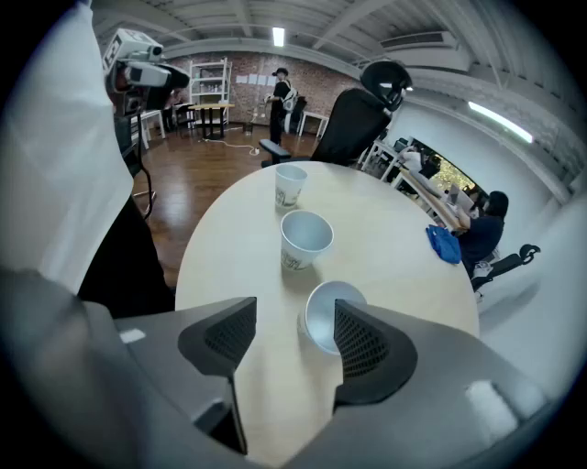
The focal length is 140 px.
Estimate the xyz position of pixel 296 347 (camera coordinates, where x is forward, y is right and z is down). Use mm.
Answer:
(159, 3, 159)

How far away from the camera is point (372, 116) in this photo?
18.76 inches

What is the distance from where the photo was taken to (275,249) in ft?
0.82

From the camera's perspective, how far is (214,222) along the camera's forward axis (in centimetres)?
25.4

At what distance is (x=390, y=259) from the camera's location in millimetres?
300

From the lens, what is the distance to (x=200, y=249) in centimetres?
21.3

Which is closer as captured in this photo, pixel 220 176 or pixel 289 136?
pixel 220 176

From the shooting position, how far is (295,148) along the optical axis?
2811 millimetres

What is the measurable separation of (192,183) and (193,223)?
0.69 metres

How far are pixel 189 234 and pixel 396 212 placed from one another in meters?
1.40

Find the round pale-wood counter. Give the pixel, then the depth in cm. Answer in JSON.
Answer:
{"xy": [404, 228], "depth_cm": 40.4}

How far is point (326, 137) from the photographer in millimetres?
510

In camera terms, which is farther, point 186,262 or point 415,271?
point 415,271

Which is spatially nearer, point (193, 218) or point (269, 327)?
point (269, 327)

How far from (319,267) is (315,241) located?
2.28 inches

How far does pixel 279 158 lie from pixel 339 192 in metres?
0.42

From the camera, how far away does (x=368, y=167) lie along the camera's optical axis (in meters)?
3.36

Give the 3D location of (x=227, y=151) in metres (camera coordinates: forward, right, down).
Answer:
(2.104, -1.198, -1.433)
